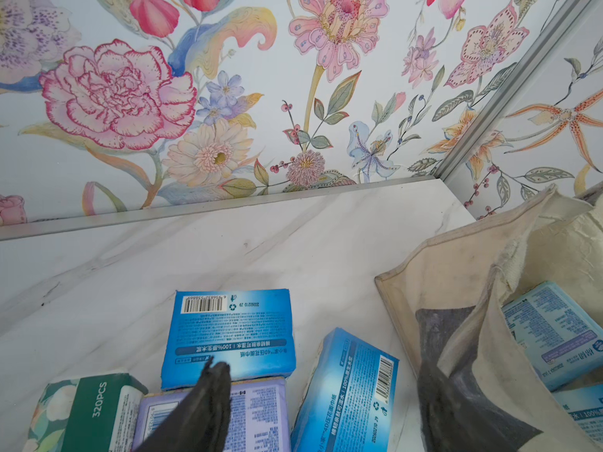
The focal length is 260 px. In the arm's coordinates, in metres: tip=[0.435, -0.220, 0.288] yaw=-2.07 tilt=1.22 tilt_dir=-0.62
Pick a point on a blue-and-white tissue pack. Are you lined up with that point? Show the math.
Blue-and-white tissue pack: pixel (567, 345)
Spot straight below the gripper: (254, 440)
Error right in the image ≈ 0.354 m
Error up in the image ≈ 0.087 m
Image right, in the arm's axes = (cos(yaw), sin(yaw)) = (cos(-2.07), sin(-2.07)) = (-0.479, -0.878)
Image up, in the arm's axes = (-sin(yaw), cos(yaw)) = (0.878, -0.479)
Move = error right × image right + error up × image up = 0.354 × (-0.479, -0.878) + 0.087 × (0.878, -0.479) = (-0.093, -0.352) m
Goal = tip + move = (0.435, -0.220) + (-0.093, -0.352) = (0.342, -0.572) m
Distance to move = √((-0.093)² + (-0.352)²) = 0.364 m
Lined up (within 0.02 m)? 0.364 ≥ 0.02, so no
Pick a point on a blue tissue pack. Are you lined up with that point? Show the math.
Blue tissue pack: pixel (234, 327)
Spot straight below the gripper: (254, 440)
Error right in the image ≈ -0.039 m
Error up in the image ≈ 0.091 m
Image right, in the arm's axes = (cos(yaw), sin(yaw)) = (cos(-2.07), sin(-2.07)) = (-0.479, -0.878)
Image up, in the arm's axes = (-sin(yaw), cos(yaw)) = (0.878, -0.479)
Move = error right × image right + error up × image up = -0.039 × (-0.479, -0.878) + 0.091 × (0.878, -0.479) = (0.099, -0.009) m
Goal = tip + move = (0.435, -0.220) + (0.099, -0.009) = (0.534, -0.229) m
Distance to move = √(0.099² + (-0.009)²) = 0.099 m
Lined up (within 0.02 m)? 0.099 ≥ 0.02, so no
